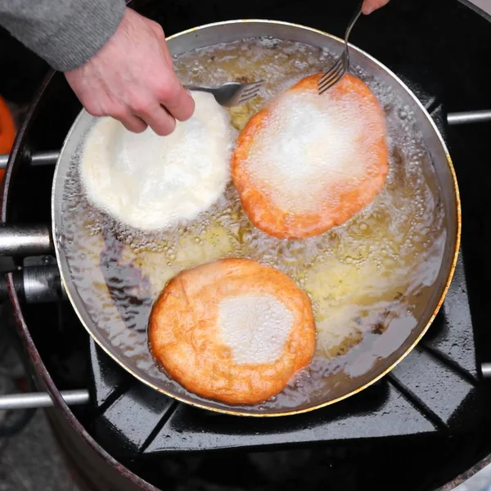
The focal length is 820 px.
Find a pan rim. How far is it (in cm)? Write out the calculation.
Pixel: (391, 366)
Opposite edges: (123, 366), (434, 123)
Size in the image = sqrt((434 - 123)^2 + (366 - 123)^2) = 395 px
Actual size: about 38.7 cm
Distance from the camera = focal length * actual size / size in the image = 820 * 38.7 / 395 = 80.3 cm
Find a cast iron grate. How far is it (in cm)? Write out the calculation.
Pixel: (355, 417)
Opposite edges: (100, 440), (473, 352)
Size in the image = sqrt((473 - 100)^2 + (440 - 352)^2) = 383 px
Actual size: about 41.8 cm
Distance from the camera = focal length * actual size / size in the image = 820 * 41.8 / 383 = 89.5 cm
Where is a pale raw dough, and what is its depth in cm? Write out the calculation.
Pixel: (159, 167)
Opposite edges: (85, 190), (231, 146)
Size in the image = sqrt((231 - 85)^2 + (190 - 146)^2) = 152 px
Actual size: about 15.6 cm
Distance from the camera = focal length * actual size / size in the image = 820 * 15.6 / 152 = 84.2 cm
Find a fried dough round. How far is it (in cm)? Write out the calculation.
Pixel: (312, 159)
Opposite edges: (251, 221), (372, 93)
Size in the image = sqrt((372 - 251)^2 + (221 - 93)^2) = 176 px
Actual size: about 18.2 cm
Distance from the camera = focal length * actual size / size in the image = 820 * 18.2 / 176 = 84.8 cm
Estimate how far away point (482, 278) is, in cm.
96.1
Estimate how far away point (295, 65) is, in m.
0.91
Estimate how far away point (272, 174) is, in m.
0.85
